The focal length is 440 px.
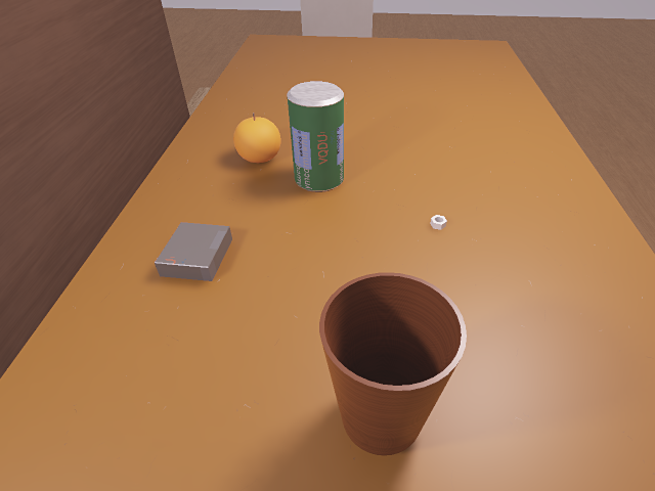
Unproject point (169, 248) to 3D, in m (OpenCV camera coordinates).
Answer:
(-0.163, 0.003, 0.463)

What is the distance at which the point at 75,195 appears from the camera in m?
0.780

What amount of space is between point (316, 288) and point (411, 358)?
5.55 inches

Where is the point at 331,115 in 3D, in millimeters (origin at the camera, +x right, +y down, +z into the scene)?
(5, -149, 499)

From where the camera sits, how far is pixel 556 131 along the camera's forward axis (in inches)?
26.82

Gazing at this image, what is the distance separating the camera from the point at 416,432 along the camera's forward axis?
297 mm

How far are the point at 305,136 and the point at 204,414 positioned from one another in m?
0.317

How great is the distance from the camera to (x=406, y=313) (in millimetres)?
311

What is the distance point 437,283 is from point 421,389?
0.722 ft

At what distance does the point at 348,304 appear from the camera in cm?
29.8

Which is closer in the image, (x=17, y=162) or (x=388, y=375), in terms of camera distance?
(x=388, y=375)

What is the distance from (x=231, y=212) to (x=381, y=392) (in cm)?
35.9

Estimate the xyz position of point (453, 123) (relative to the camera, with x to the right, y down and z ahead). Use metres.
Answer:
(0.208, -0.201, 0.708)

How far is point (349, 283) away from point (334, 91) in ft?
0.974

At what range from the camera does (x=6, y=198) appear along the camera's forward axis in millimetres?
637

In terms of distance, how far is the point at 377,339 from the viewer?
1.085ft

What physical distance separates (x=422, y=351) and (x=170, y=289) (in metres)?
0.262

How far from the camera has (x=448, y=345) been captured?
28.0 cm

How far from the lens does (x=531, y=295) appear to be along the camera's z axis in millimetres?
426
